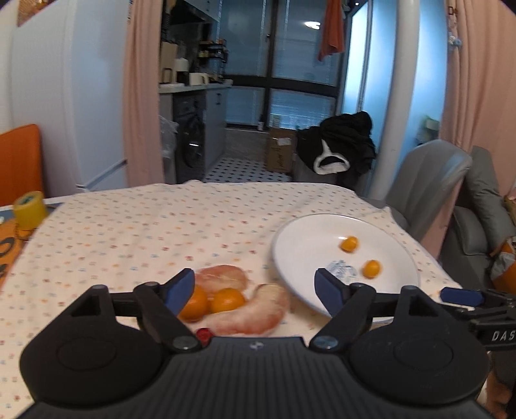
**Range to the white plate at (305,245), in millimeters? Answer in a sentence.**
Relative to the camera, the white plate at (305,245) sits at a depth of 339 millimeters.

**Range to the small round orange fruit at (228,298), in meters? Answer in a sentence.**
The small round orange fruit at (228,298) lies at roughly 0.227 meters from the camera.

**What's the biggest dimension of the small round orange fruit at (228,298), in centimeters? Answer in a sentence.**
Physically, the small round orange fruit at (228,298) is about 3.4 centimeters in length.

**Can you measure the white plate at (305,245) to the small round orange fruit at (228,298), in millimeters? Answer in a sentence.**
The direct distance between the white plate at (305,245) and the small round orange fruit at (228,298) works out to 154 millimeters.

